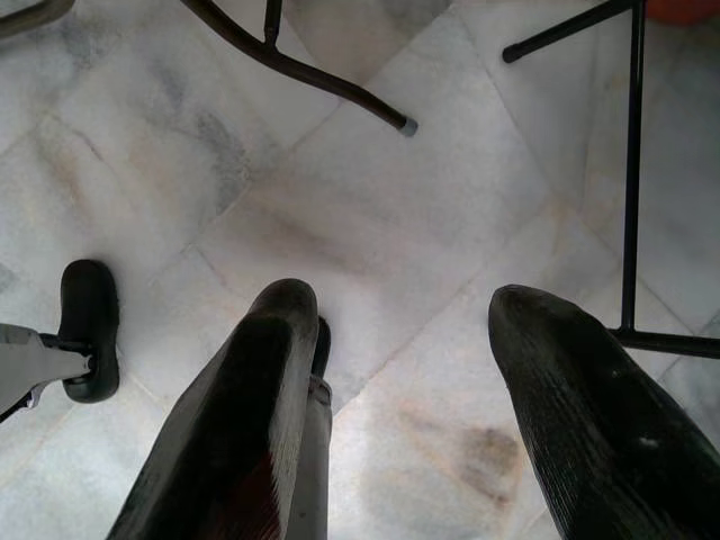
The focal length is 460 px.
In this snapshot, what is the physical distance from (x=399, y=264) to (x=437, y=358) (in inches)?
5.71

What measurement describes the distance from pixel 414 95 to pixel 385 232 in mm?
205

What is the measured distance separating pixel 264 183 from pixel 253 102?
0.118 meters

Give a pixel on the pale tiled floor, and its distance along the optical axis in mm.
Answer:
(370, 214), 661 mm

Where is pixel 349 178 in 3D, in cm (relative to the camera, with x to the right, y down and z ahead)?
(-1.9, -12.7, 66.1)

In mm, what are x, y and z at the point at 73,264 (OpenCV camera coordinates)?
(-394, -2, 619)

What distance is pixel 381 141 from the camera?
660 millimetres

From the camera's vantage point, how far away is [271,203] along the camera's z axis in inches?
25.72

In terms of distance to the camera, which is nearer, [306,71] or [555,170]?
[306,71]

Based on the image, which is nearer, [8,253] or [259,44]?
[259,44]

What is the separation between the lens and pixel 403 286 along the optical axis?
2.165 feet

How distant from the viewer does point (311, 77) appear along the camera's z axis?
55.9 cm

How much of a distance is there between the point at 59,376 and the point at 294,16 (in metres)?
0.557

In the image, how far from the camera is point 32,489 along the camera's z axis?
2.041ft

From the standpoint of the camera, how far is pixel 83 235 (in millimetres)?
631

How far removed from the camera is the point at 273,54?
0.526 metres

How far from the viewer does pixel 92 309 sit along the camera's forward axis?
0.598 meters

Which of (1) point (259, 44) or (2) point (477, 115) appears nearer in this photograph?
(1) point (259, 44)
